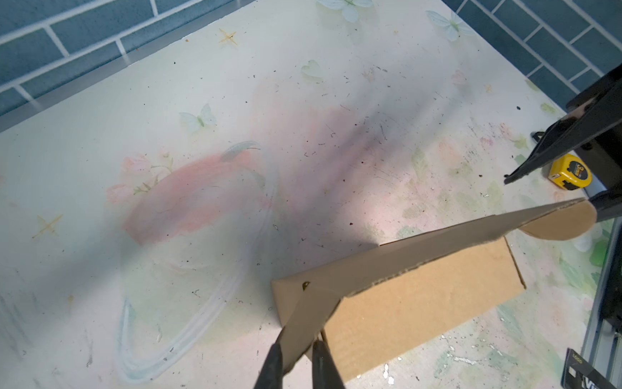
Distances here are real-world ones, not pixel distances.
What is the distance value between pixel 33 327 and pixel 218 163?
0.764 ft

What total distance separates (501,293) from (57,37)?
0.497 meters

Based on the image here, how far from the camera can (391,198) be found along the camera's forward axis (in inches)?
14.11

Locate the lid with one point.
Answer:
[408,255]

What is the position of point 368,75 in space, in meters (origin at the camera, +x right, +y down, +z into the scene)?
(0.097, -0.187, 0.436)

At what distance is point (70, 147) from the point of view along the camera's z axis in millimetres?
266

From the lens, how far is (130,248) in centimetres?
24.6

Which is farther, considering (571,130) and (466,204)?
(466,204)

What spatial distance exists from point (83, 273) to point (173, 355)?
12.1 centimetres

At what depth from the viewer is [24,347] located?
0.194 metres

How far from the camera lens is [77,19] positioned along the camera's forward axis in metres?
0.281

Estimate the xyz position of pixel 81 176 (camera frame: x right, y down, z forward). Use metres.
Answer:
(-0.259, -0.019, 0.258)

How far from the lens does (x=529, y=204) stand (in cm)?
43.3

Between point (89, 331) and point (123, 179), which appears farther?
point (123, 179)

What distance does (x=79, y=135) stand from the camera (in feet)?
0.895

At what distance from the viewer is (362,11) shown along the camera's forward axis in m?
0.494

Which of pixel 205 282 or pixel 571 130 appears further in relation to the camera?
pixel 205 282

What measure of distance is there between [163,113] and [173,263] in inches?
7.22
